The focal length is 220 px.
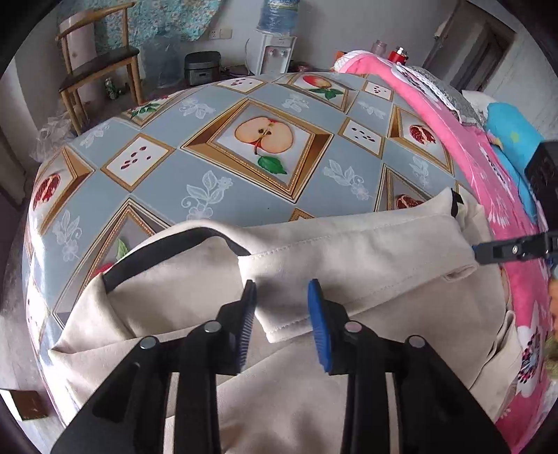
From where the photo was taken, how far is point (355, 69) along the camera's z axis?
43.8 centimetres

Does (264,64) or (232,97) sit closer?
(232,97)

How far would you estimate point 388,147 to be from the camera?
266 millimetres

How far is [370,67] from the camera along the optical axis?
415 millimetres

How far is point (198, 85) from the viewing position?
40.21 inches

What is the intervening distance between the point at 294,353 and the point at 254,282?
0.168 ft

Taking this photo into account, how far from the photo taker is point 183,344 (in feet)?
0.22

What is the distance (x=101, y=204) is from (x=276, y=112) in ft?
0.76

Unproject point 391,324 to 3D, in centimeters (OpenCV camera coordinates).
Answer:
(8.5, 6.7, 13.6)

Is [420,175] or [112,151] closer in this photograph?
[112,151]

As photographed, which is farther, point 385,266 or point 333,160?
point 333,160

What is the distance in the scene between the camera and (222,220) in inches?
6.54

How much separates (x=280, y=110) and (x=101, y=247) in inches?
10.20

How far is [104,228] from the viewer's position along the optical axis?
0.14m

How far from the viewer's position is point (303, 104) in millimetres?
272

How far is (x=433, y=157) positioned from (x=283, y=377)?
0.37 meters

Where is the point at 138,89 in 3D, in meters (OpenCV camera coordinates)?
(-0.661, -0.689, 0.672)

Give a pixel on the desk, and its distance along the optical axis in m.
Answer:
(216, 182), 0.182 m
